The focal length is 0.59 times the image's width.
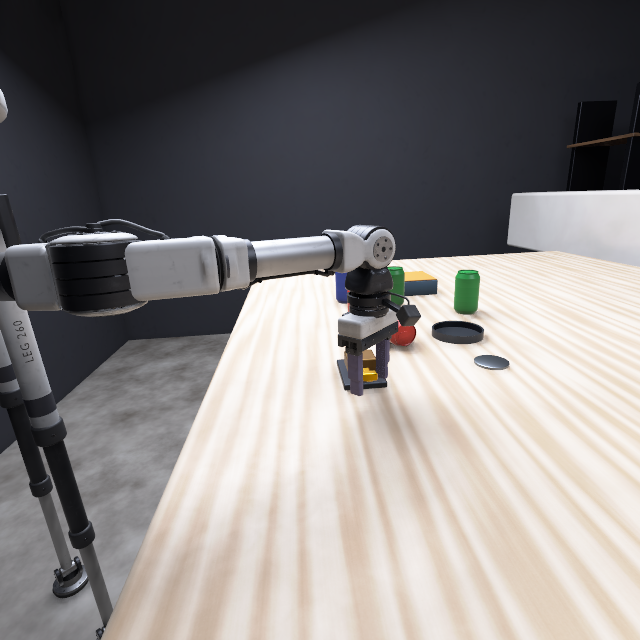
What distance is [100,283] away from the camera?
0.406 meters

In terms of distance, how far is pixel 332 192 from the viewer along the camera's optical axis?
121.60 inches

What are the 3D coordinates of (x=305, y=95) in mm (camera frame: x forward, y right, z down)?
(2872, -107, -1650)

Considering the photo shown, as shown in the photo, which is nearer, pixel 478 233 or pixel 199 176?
pixel 199 176

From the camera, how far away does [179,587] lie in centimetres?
36.0

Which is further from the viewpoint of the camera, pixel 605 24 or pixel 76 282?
pixel 605 24

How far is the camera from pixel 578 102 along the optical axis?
3.029 meters

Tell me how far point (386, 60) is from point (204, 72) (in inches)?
51.73

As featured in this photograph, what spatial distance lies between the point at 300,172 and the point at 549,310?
92.82 inches

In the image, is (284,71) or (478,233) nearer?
(284,71)

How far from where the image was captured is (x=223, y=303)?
3.287 m

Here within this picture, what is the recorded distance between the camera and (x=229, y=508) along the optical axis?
1.477ft

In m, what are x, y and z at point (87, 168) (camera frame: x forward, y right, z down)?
(2.819, -1.677, -1.093)

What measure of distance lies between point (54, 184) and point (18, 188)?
0.351 m

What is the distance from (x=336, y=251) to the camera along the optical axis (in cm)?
53.8

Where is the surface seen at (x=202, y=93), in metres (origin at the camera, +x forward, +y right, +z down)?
(2.819, -0.847, -1.634)

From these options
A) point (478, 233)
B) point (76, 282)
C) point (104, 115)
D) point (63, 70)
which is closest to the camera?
point (76, 282)

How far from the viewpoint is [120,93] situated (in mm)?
2780

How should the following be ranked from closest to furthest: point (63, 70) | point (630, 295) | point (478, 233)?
point (630, 295) → point (63, 70) → point (478, 233)

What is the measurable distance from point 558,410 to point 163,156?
10.148 feet

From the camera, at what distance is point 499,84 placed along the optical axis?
2.949 metres

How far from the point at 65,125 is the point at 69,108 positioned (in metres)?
0.158

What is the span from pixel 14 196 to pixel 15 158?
0.213 m
